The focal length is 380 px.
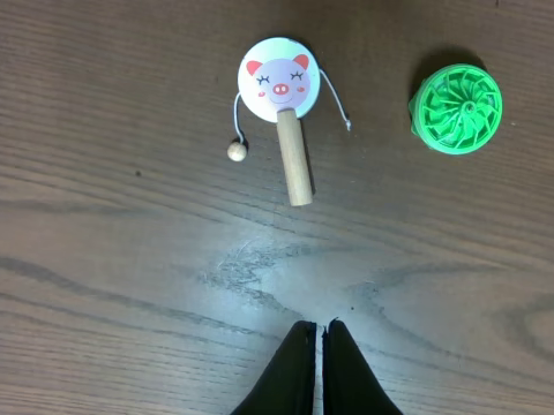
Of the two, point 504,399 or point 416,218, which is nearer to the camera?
point 416,218

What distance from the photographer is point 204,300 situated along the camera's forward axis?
0.270 m

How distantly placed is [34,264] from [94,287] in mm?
43

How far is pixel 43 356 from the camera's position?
0.288 m

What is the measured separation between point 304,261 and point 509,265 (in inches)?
5.73

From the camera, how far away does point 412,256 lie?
0.253 m

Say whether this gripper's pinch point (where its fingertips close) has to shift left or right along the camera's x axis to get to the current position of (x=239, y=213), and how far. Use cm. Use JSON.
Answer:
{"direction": "left", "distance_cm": 3.3}

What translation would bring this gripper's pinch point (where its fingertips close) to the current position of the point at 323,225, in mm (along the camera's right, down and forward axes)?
(24, -22, 159)

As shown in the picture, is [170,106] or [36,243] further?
[36,243]

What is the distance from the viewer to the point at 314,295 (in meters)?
0.264

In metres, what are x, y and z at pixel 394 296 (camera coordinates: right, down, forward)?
(0.083, 0.064, 0.260)

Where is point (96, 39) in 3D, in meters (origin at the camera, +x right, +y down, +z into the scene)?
(-0.111, -0.104, 0.241)

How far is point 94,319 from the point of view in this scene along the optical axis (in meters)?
0.279

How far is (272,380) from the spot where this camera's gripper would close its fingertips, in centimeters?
3.2

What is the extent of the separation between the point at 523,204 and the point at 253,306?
20.0 centimetres

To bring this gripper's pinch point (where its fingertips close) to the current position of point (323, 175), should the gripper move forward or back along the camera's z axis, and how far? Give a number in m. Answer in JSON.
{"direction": "forward", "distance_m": 0.152}

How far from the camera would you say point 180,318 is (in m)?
0.274

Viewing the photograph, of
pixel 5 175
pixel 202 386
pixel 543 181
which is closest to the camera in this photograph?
pixel 543 181

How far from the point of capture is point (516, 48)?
0.727ft

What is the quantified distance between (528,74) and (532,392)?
9.24 inches

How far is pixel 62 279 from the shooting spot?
0.275 m

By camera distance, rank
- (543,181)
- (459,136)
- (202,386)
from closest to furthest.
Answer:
(459,136) → (543,181) → (202,386)

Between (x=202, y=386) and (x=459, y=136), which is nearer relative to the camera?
(x=459, y=136)

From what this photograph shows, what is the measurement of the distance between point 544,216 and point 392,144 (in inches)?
4.65

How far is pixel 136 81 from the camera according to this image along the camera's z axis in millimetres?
244

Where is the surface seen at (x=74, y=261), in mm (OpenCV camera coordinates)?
(-139, 37, 271)

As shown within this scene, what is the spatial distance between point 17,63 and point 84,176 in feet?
0.256
